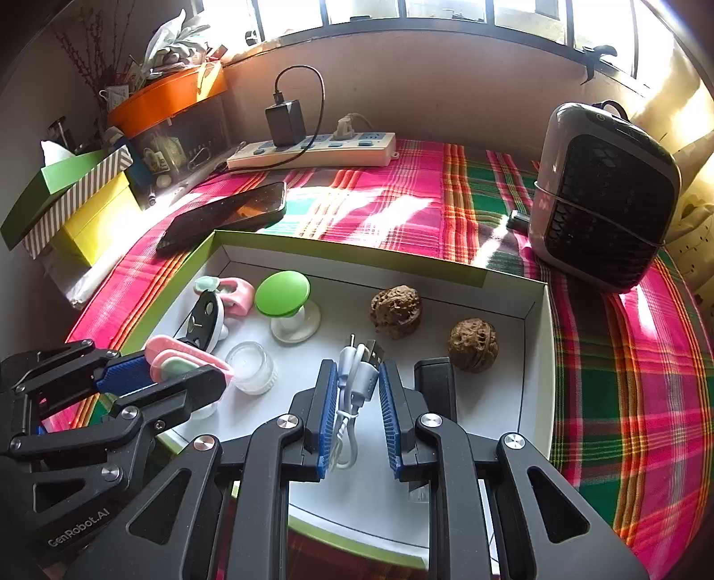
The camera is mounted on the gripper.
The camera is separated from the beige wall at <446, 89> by 0.328 m.
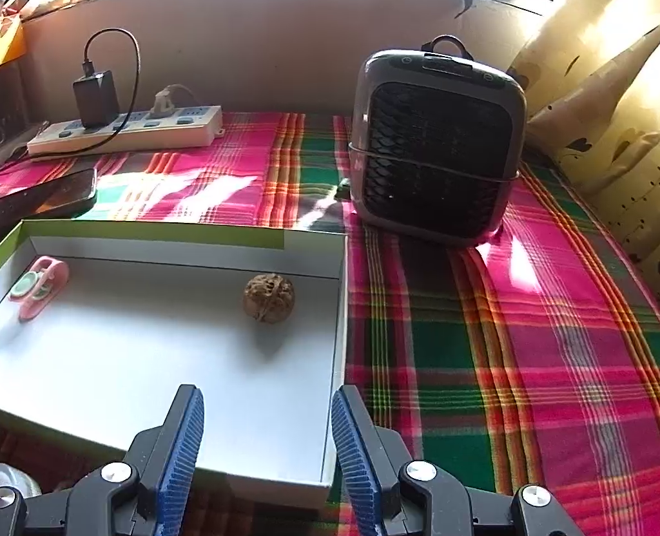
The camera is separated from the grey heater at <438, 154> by 0.243 m.
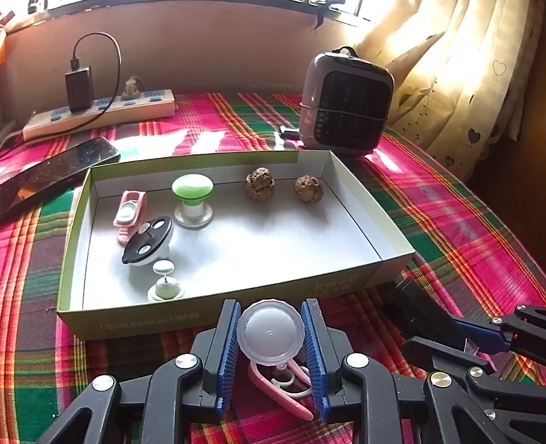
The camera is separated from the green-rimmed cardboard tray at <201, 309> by 0.145 m.
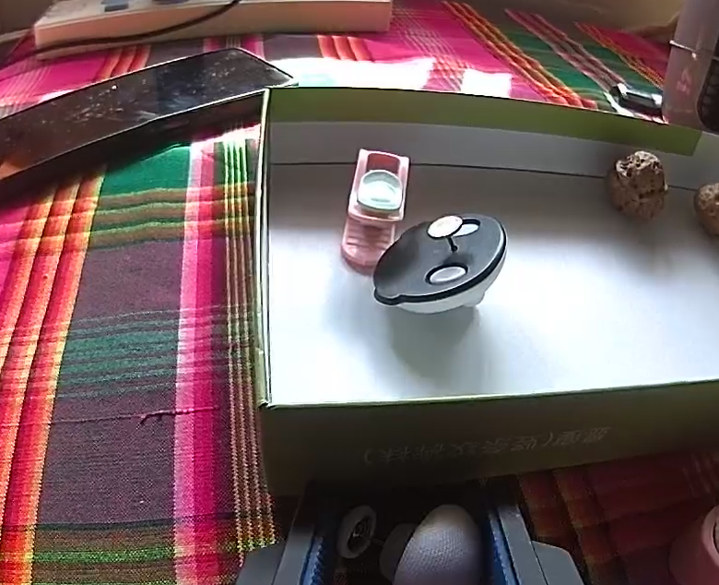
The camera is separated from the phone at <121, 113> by 0.238 m.
